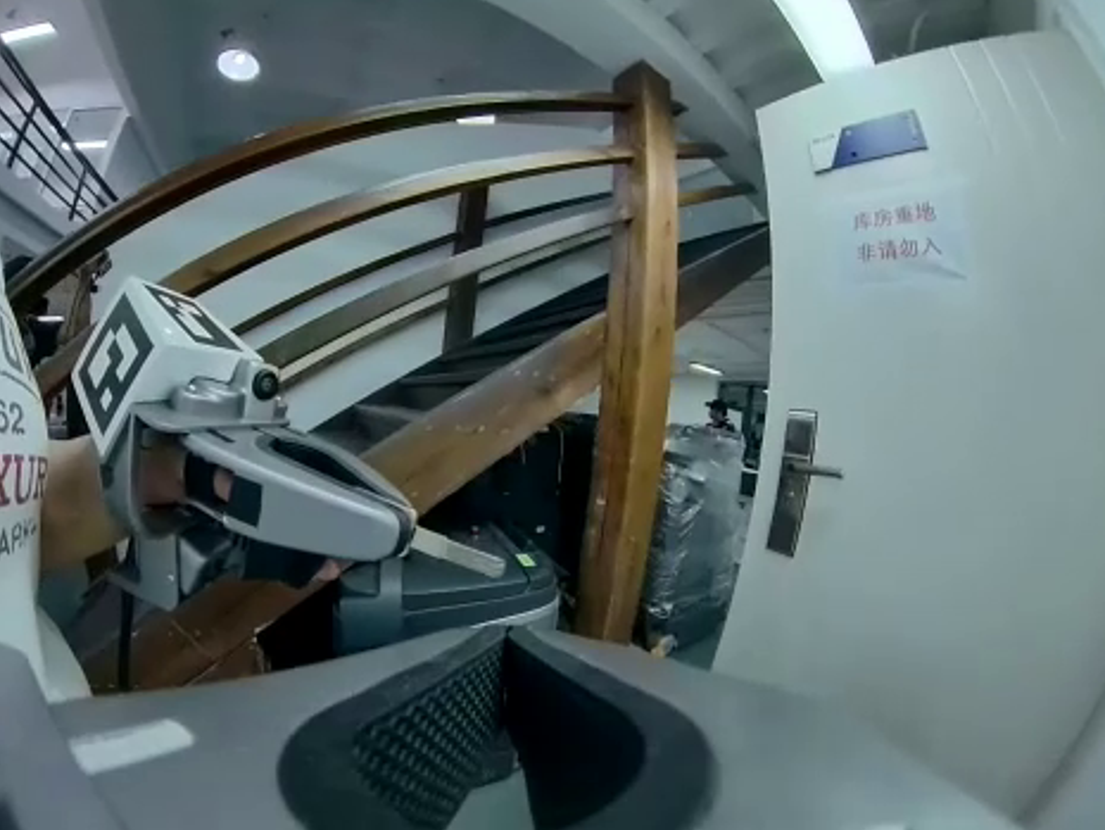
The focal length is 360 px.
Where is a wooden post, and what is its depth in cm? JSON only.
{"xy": [638, 350], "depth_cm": 99.0}
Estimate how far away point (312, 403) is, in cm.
188.6
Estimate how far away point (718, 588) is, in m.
1.669
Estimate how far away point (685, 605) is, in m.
1.571
